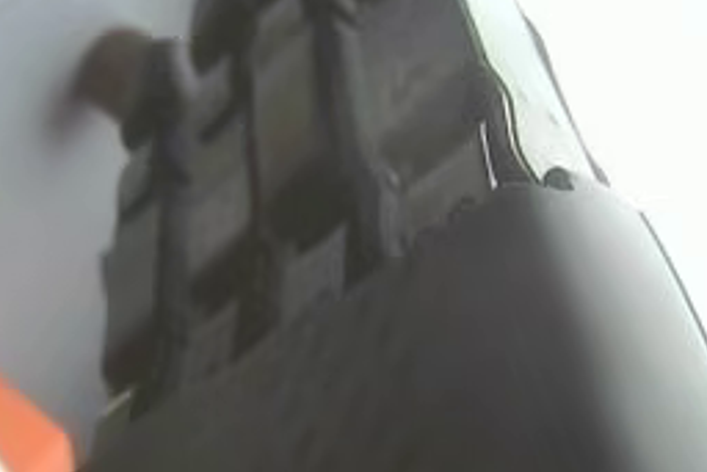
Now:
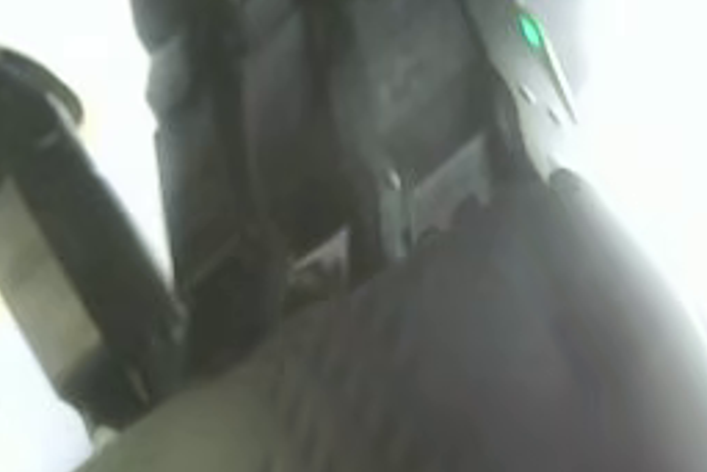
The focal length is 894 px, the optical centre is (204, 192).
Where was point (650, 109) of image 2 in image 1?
out of view
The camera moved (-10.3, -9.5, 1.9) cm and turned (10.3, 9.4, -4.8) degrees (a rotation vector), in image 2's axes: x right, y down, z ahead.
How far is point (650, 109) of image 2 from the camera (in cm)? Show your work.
Same point in image 1: out of view, so can't triangulate
Estimated depth ≈ 36.3 cm
